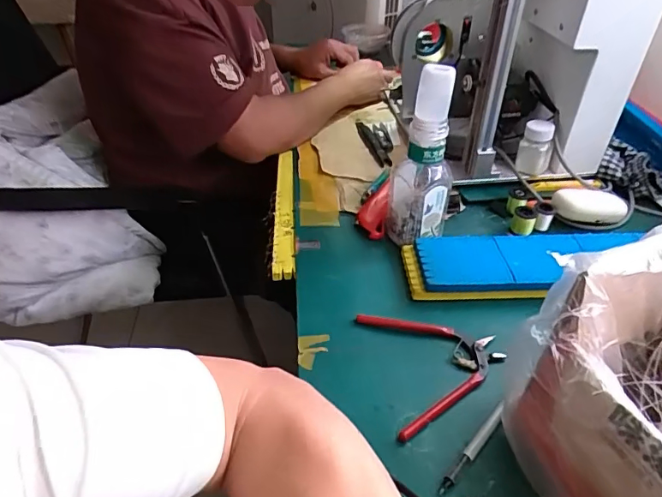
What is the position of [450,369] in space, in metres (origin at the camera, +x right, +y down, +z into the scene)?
(0.113, 0.114, 0.448)

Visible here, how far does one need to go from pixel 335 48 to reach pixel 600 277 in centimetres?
76.8

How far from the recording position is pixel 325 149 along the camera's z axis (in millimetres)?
738

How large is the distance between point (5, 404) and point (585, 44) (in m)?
0.64

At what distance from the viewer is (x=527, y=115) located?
0.68 m

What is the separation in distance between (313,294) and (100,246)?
0.38 meters

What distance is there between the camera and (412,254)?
0.56m

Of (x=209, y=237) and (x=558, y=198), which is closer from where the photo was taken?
(x=558, y=198)

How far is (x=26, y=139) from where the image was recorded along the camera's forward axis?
2.458ft

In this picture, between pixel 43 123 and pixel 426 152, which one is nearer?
pixel 426 152

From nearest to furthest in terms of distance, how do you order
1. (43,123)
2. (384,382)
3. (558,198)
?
(384,382), (558,198), (43,123)

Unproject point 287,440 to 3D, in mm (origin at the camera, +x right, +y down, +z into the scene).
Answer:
(-25, 112, 282)

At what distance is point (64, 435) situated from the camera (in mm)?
243

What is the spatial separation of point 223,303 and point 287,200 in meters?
0.31

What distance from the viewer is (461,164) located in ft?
2.31

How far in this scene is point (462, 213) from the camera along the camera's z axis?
635 millimetres

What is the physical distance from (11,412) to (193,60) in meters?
0.50

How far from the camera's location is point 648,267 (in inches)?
11.99

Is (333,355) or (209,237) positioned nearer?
(333,355)

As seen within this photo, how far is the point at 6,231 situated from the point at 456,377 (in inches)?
24.88

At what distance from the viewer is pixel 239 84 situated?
65.2 centimetres

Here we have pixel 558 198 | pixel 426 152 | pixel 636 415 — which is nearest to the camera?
pixel 636 415

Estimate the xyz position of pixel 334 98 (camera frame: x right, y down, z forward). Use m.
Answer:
(0.007, -0.260, 0.843)
